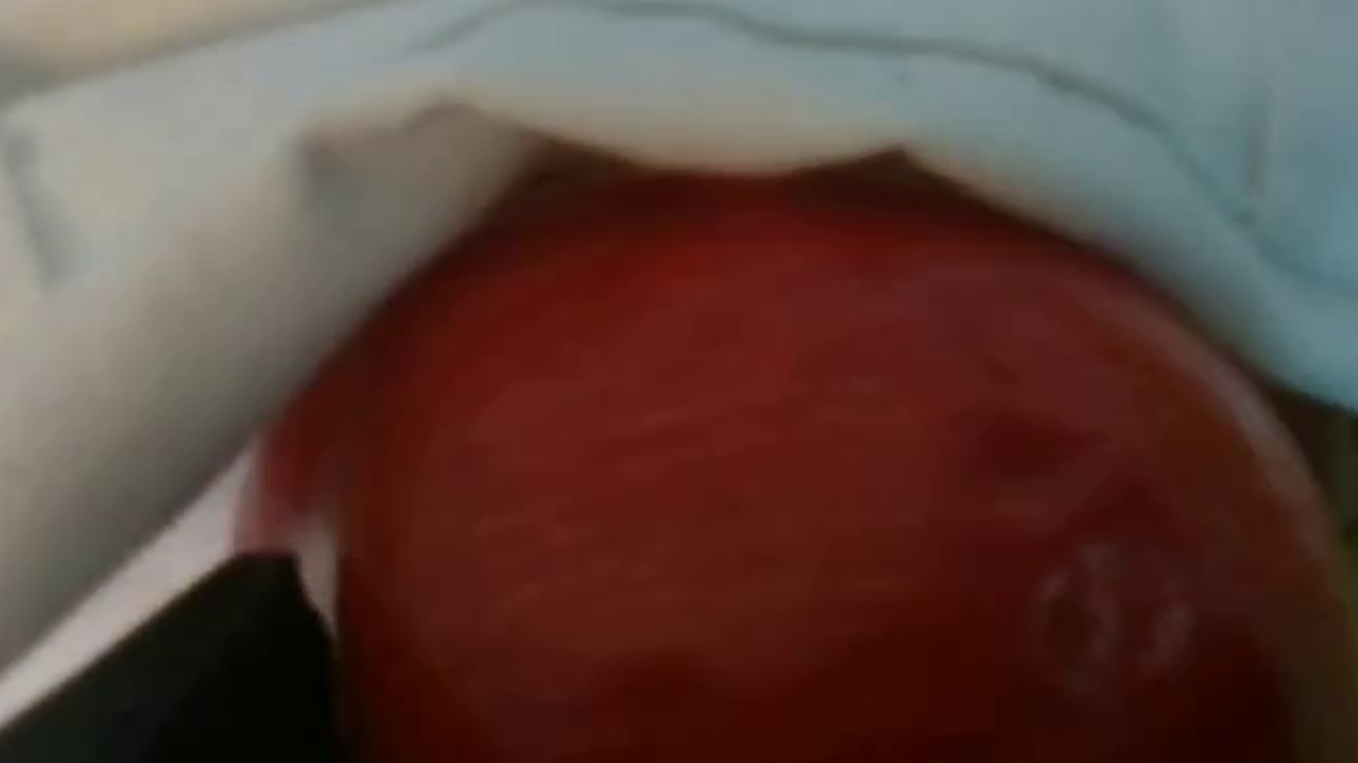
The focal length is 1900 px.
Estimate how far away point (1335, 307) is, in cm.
15.6
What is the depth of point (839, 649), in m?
0.110
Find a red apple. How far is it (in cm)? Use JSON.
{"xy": [845, 611], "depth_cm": 11.1}
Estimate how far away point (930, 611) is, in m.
0.111
